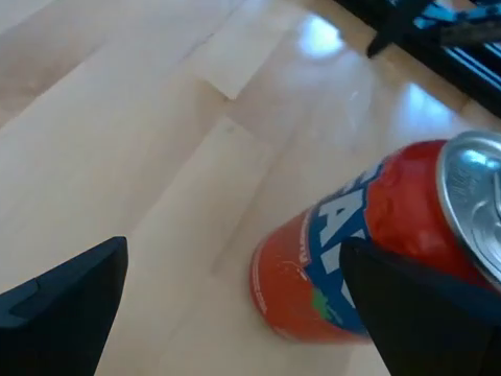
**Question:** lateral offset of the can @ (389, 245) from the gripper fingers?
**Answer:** 45 mm to the right

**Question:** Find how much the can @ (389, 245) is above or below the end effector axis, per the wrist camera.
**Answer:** 6 mm up

